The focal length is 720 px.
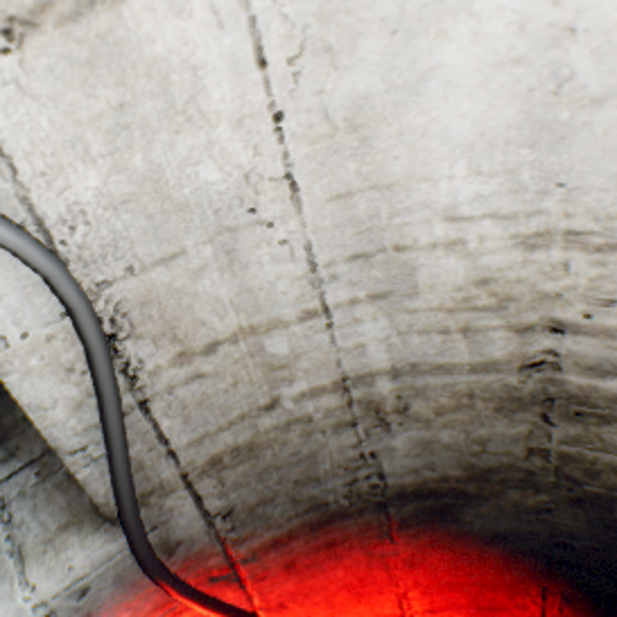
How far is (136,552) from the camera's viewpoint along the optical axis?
52.6 inches

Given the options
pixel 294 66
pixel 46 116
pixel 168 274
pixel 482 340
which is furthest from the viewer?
pixel 482 340

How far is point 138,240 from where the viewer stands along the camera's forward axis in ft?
3.04

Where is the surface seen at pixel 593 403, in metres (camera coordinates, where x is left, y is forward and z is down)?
(-0.44, 1.31, 0.13)

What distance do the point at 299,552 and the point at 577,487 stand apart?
1.84 feet

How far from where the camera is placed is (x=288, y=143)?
893 mm

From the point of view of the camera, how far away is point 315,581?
1.78 metres

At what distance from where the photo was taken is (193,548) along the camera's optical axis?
1.48 m

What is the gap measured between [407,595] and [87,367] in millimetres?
1217

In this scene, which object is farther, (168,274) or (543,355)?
(543,355)

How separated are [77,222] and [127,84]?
0.64 ft

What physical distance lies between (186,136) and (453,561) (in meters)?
1.34

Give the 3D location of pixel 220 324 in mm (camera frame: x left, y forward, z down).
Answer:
(137, 1096, 19)

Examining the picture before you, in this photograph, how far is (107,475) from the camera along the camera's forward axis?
1.22 m

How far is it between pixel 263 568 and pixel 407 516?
1.05 ft

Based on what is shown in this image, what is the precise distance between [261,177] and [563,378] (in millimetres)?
632

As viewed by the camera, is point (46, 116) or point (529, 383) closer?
point (46, 116)

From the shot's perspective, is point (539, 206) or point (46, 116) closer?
point (46, 116)

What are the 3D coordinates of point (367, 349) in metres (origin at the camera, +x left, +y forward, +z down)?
(-0.08, 1.23, 0.06)

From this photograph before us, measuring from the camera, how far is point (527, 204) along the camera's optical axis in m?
1.00

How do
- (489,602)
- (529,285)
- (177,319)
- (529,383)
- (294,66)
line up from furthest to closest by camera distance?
1. (489,602)
2. (529,383)
3. (529,285)
4. (177,319)
5. (294,66)

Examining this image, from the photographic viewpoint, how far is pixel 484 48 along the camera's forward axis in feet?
2.68

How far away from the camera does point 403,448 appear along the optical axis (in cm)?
147
